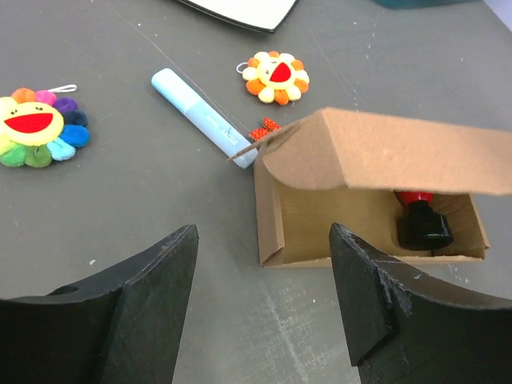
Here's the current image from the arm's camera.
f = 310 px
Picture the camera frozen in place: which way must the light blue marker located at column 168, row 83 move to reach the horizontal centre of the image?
right
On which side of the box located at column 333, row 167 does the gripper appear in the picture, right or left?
left
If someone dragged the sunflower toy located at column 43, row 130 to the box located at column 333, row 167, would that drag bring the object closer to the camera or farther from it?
closer
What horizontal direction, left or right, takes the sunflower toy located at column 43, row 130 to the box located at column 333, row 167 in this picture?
right
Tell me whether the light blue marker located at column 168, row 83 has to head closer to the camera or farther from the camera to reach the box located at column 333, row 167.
closer
